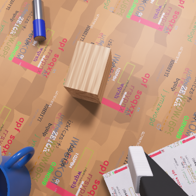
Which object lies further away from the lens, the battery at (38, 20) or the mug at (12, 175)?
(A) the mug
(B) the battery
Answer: (B)
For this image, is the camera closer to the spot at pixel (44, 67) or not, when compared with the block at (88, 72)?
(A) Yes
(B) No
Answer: (B)
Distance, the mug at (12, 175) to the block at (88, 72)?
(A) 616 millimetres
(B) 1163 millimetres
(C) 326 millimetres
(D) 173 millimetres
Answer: (D)
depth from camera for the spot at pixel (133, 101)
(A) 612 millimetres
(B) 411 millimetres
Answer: (B)
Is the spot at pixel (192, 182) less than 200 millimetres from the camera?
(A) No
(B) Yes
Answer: (A)
